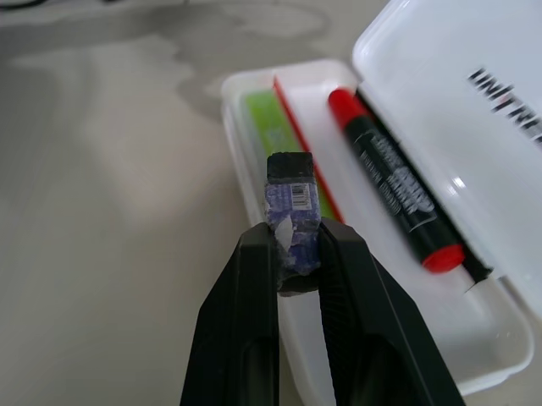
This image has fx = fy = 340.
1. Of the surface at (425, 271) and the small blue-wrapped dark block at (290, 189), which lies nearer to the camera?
small blue-wrapped dark block at (290, 189)
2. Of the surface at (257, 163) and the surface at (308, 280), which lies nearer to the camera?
surface at (308, 280)
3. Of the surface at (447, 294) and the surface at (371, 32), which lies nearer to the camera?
surface at (447, 294)
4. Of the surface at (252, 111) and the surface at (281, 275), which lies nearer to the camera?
surface at (281, 275)
